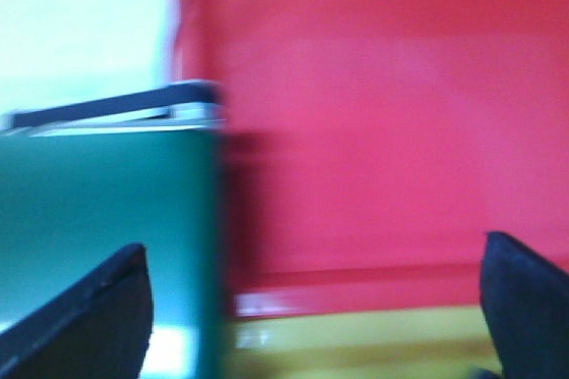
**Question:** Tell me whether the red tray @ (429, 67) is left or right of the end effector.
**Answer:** right

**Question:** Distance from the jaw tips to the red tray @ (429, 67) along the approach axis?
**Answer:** 8.9 in

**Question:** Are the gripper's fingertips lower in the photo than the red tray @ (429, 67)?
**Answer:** yes

